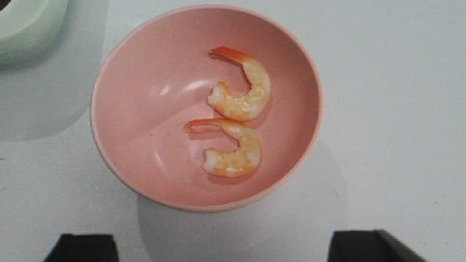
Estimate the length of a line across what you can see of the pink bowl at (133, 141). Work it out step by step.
Actual span ≈ 13.1 cm
Edges: (93, 108), (322, 108)
Span in pixels = 322 - 93 = 229 px
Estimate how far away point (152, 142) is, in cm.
31.7
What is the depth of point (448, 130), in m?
0.324
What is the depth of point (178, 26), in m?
0.308
